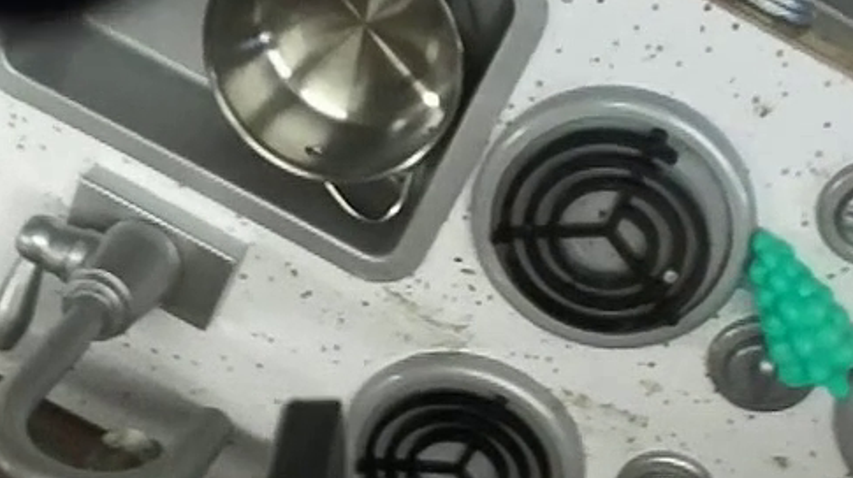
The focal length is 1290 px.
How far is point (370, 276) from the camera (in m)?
0.662
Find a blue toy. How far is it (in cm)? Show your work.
Position in the image: (806, 313)
Edges: (749, 249), (846, 395)
Size in the image = √((846 − 749)² + (395 − 249)²) = 175 px
True size ≈ 8.1 cm
Distance = focal length × true size / size in the image = 1290 × 8.1 / 175 = 59.7 cm
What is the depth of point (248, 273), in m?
0.683
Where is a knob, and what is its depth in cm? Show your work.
Position in the image: (746, 368)
Edges: (721, 332), (778, 410)
Size in the image = √((778 − 721)² + (410 − 332)²) = 97 px
True size ≈ 4.9 cm
Distance = focal length × true size / size in the image = 1290 × 4.9 / 97 = 65.2 cm
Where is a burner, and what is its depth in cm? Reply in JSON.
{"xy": [612, 220], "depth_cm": 61.1}
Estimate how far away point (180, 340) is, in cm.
71.5
